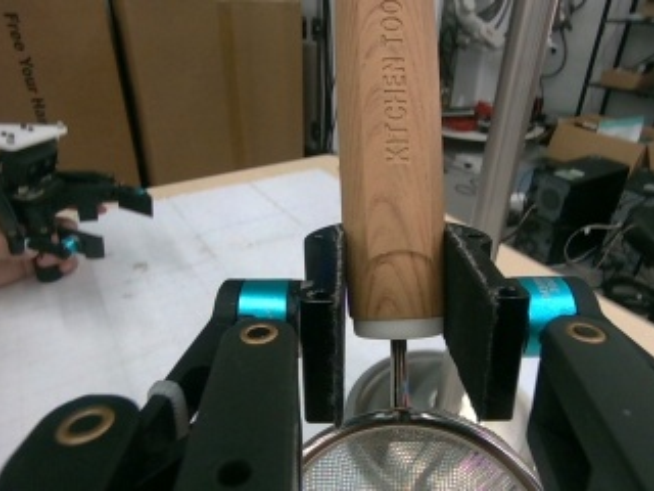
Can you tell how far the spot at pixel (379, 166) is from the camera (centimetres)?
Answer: 9.7 cm.
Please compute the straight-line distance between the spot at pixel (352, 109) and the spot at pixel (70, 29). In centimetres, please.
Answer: 203.4 cm.
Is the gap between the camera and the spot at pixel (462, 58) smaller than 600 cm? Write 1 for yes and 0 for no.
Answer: 1
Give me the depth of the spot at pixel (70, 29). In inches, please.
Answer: 67.2 in.
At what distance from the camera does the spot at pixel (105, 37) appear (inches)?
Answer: 69.8 in.
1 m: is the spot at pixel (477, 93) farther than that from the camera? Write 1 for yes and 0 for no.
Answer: 1
